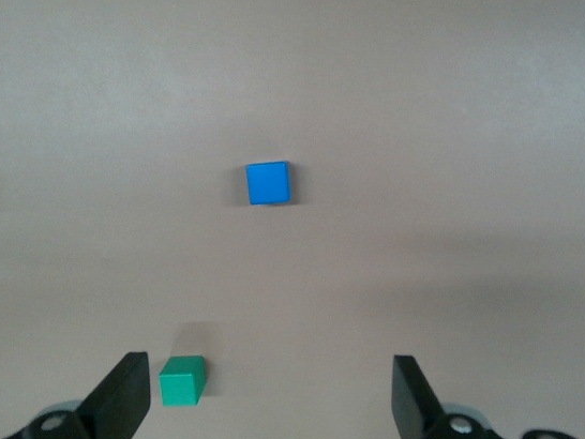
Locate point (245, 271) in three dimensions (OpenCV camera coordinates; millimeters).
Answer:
(-66, 73, 590)

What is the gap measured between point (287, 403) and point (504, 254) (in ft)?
1.261

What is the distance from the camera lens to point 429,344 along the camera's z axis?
601mm

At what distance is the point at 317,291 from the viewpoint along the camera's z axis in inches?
23.30

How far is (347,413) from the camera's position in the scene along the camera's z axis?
62.8 cm

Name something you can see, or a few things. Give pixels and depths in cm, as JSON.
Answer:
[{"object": "blue cube", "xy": [268, 182], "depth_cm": 51.7}]

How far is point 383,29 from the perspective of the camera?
522 millimetres

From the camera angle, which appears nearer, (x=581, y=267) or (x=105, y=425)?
(x=105, y=425)

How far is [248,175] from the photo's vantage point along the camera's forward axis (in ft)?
1.690

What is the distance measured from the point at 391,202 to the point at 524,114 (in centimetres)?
20.9

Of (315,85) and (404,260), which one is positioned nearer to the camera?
(315,85)

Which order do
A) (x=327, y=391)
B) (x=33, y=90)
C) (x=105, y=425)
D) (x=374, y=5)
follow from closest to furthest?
1. (x=105, y=425)
2. (x=374, y=5)
3. (x=33, y=90)
4. (x=327, y=391)

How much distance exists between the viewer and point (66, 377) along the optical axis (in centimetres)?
63.1

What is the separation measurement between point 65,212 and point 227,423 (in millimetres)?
392

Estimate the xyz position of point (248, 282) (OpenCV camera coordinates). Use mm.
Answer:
(-63, 89, 593)

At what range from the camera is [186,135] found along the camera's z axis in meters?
0.556

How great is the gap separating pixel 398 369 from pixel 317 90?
1.488ft

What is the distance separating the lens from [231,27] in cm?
52.8
